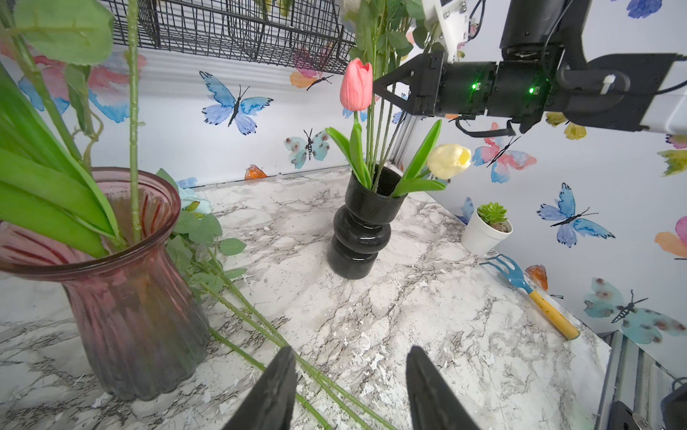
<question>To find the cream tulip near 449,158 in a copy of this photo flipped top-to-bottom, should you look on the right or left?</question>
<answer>right</answer>
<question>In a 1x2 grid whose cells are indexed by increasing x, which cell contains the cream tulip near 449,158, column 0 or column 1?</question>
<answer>column 1</answer>
